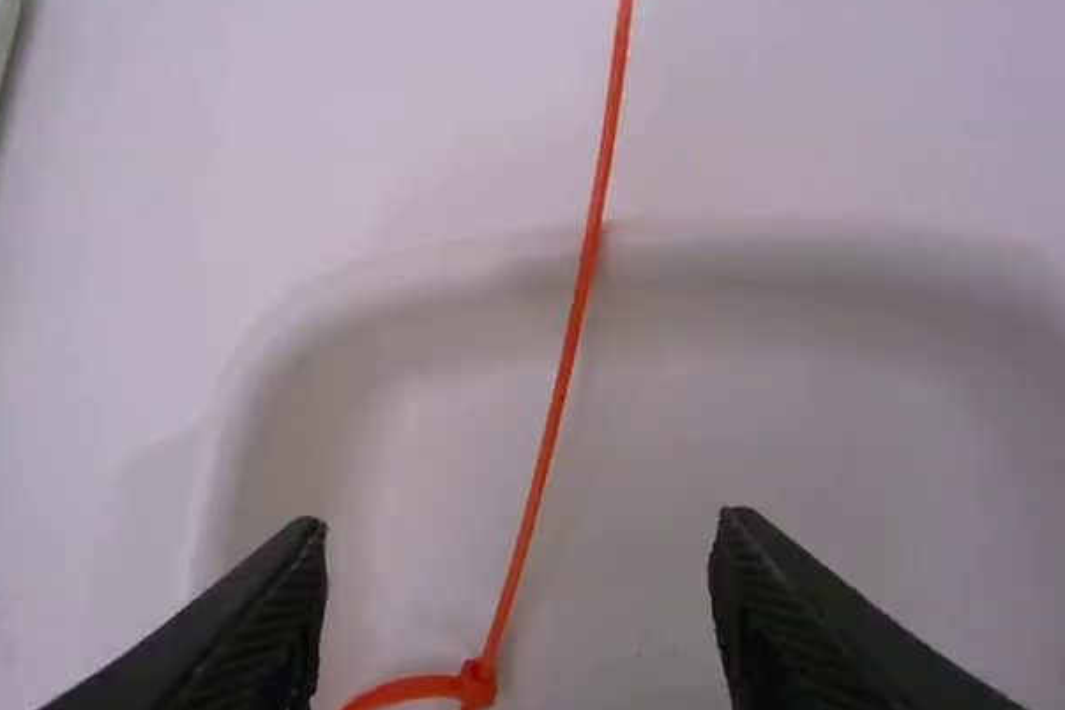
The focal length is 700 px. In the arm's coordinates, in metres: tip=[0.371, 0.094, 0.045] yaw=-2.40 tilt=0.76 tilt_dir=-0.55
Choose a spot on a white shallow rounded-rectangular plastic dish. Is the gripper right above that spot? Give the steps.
White shallow rounded-rectangular plastic dish: pixel (868, 387)
Going straight down, the gripper lands at: (609, 524)
Gap right in the picture ≈ 0.064 m
Gap up in the picture ≈ 0.031 m
Picture right, in the arm's axes = (cos(yaw), sin(yaw)) = (cos(-2.40), sin(-2.40)) = (-0.737, -0.675)
Picture up, in the arm's axes = (-sin(yaw), cos(yaw)) = (0.675, -0.737)
Move = gap right × picture right + gap up × picture up = 0.064 × (-0.737, -0.675) + 0.031 × (0.675, -0.737) = (-0.026, -0.066) m
New position = tip + move = (0.371, 0.094) + (-0.026, -0.066) = (0.345, 0.028) m
Length of the move = √((-0.026)² + (-0.066)²) = 0.071 m
Lined up (within 0.02 m)? 0.071 ≥ 0.02, so no
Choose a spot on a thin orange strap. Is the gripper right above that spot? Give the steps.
Thin orange strap: pixel (472, 687)
Going straight down, the gripper lands at: (609, 524)
Gap right in the picture ≈ -0.033 m
Gap up in the picture ≈ -0.038 m
Picture right, in the arm's axes = (cos(yaw), sin(yaw)) = (cos(-2.40), sin(-2.40)) = (-0.737, -0.675)
Picture up, in the arm's axes = (-sin(yaw), cos(yaw)) = (0.675, -0.737)
Move = gap right × picture right + gap up × picture up = -0.033 × (-0.737, -0.675) + (-0.038) × (0.675, -0.737) = (-0.001, 0.050) m
New position = tip + move = (0.371, 0.094) + (-0.001, 0.050) = (0.370, 0.144) m
Length of the move = √((-0.001)² + 0.050²) = 0.050 m
Lined up (within 0.02 m)? 0.050 ≥ 0.02, so no
